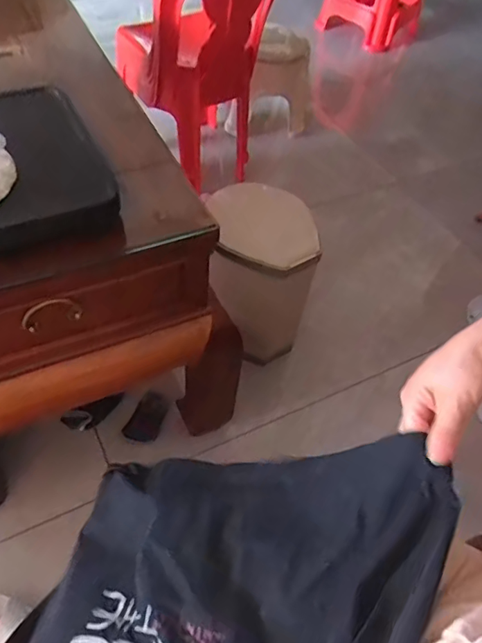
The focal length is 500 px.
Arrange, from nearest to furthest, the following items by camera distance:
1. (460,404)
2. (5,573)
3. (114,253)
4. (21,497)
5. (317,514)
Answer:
(460,404) → (317,514) → (114,253) → (5,573) → (21,497)

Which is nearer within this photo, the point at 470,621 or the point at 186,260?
the point at 470,621

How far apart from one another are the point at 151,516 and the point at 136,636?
0.11m

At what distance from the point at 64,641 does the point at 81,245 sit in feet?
1.45

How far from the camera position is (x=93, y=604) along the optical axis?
0.44 metres

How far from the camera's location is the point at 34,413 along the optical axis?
760 mm

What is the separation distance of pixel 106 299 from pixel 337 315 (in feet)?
2.22

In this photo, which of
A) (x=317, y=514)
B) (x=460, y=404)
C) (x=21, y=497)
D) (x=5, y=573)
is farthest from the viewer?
(x=21, y=497)

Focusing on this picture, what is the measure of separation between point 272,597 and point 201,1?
4.065 feet

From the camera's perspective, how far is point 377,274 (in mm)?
1348

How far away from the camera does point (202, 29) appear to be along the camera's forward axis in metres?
1.26

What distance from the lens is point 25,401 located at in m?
0.74

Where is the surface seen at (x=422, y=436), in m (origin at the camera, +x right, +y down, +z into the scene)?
(0.156, 0.098, 0.429)

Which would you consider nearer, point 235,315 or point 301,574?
point 301,574

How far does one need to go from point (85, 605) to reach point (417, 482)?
31.0cm

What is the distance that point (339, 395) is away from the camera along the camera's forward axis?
45.60 inches

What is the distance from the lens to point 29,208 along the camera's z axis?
2.027ft

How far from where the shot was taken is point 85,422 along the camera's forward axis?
3.545 feet

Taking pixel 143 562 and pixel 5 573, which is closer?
pixel 143 562

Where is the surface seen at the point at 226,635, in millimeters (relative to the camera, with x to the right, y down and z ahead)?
(-12, 251, 402)

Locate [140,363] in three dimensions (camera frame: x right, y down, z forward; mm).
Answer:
(-158, 66, 790)

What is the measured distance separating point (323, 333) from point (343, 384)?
5.14 inches

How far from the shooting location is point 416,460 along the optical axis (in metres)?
0.41
